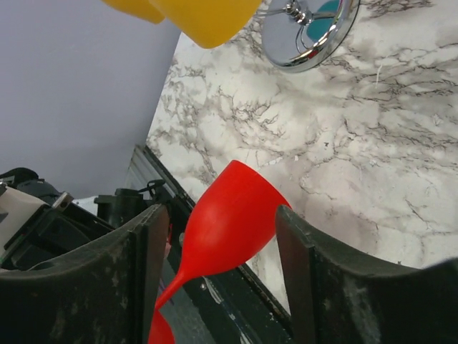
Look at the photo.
Looking at the image, is the marble situated on the gripper's left or right?
Right
How far must you still advance to be level with the marble? Report lengths in centimeters.
15.8 centimeters
